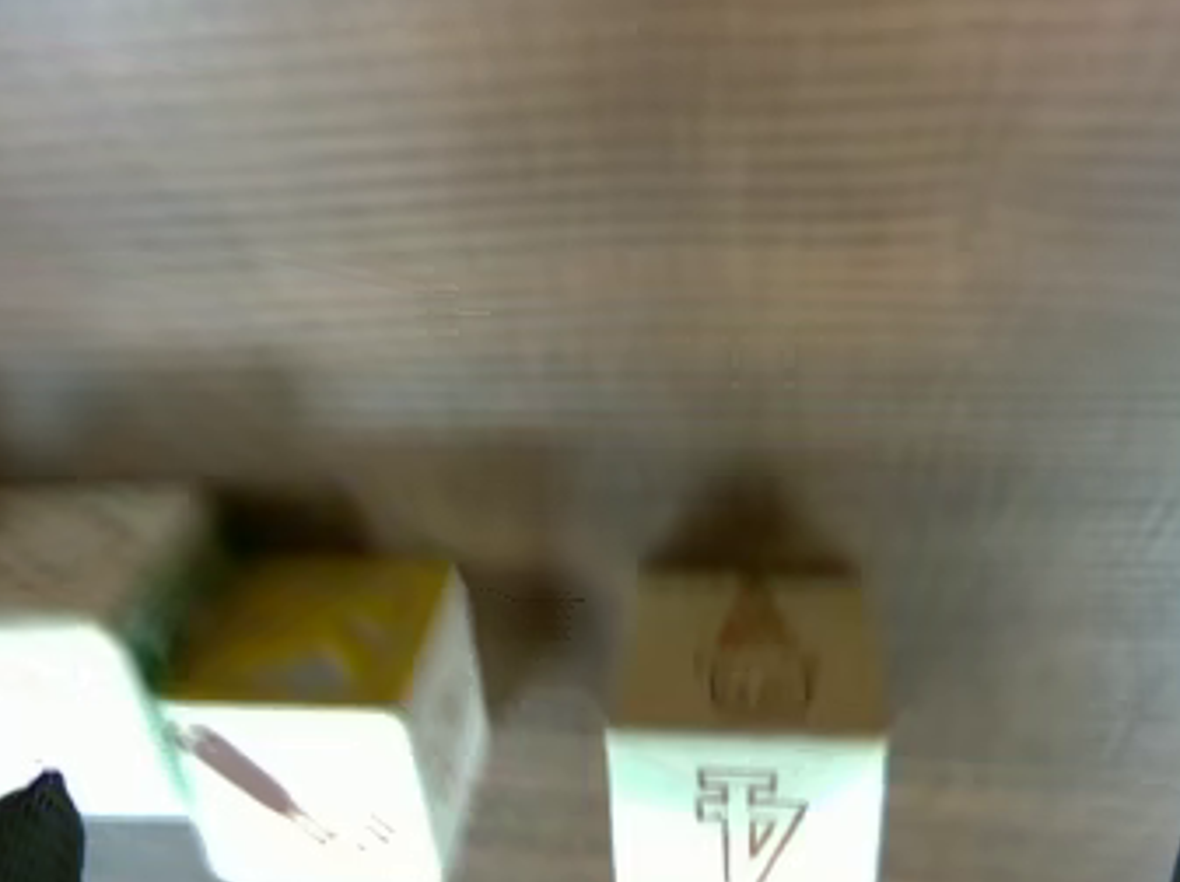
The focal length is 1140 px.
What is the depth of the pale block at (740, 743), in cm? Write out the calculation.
Physical span: about 3.1 cm
Edge pixels: (607, 737), (883, 751)
Span in pixels = sqrt((883 - 607)^2 + (751 - 737)^2) = 276 px
Depth = focal length * physical span / span in pixels = 1140 * 3.1 / 276 = 12.8 cm
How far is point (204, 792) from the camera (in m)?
0.140
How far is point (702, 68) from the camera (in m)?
0.121
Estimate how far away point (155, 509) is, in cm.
15.4
